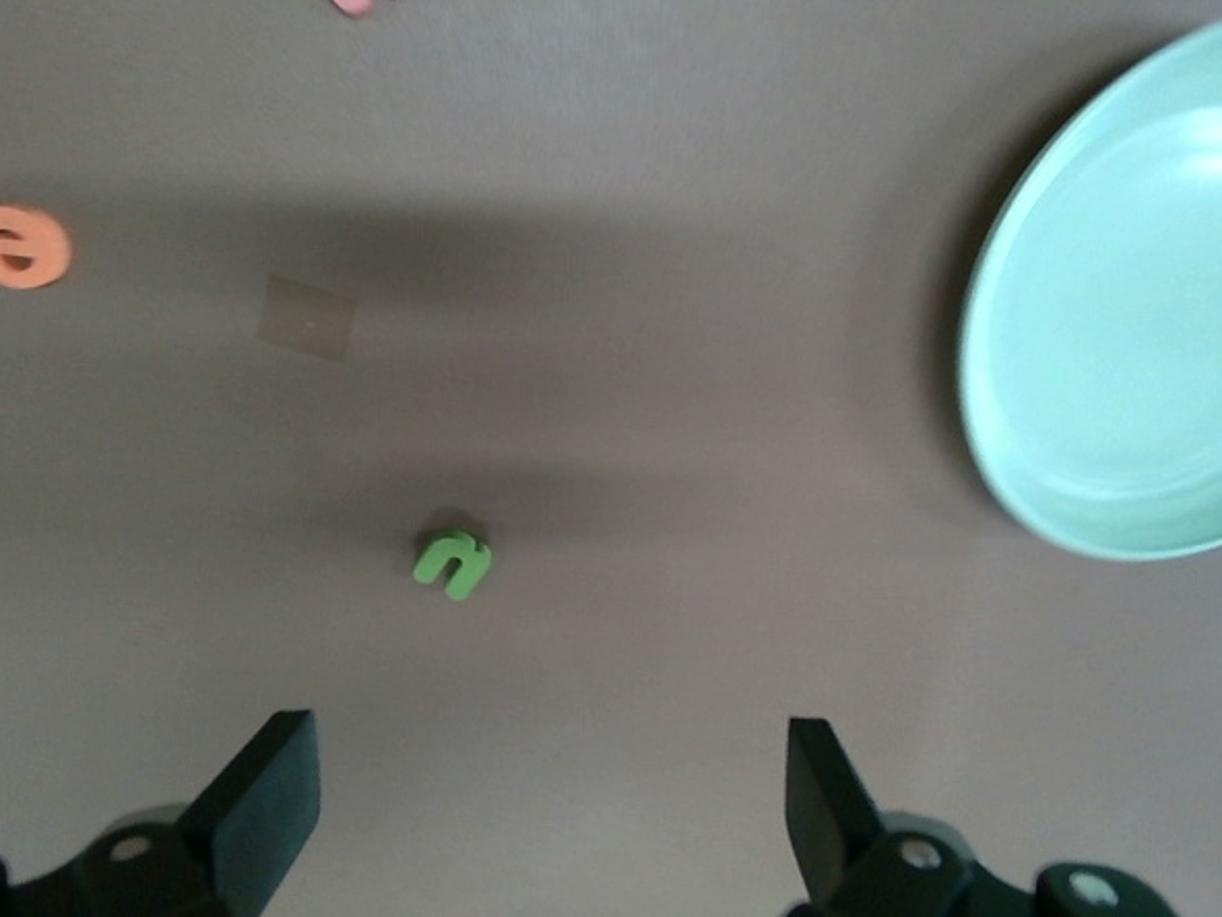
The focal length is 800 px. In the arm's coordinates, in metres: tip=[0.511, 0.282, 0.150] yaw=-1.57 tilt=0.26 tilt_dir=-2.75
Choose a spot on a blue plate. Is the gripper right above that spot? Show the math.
Blue plate: at (1113, 335)
Where the gripper would land: (539, 461)
Gap right in the picture ~ 0.223 m
Gap up in the picture ~ 0.043 m
Picture right, in the arm's axes = (cos(yaw), sin(yaw)) = (cos(-1.57), sin(-1.57)) = (0.001, -1.000)
Picture up, in the arm's axes = (-sin(yaw), cos(yaw)) = (1.000, 0.001)
Move = gap right * picture right + gap up * picture up = 0.223 * (0.001, -1.000) + 0.043 * (1.000, 0.001) = (0.043, -0.223) m
New position = tip + move = (0.511, 0.282) + (0.043, -0.223) = (0.554, 0.059) m
Length of the move = sqrt(0.043**2 + (-0.223)**2) = 0.227 m
Lined up (within 0.02 m)? 0.227 >= 0.02, so no
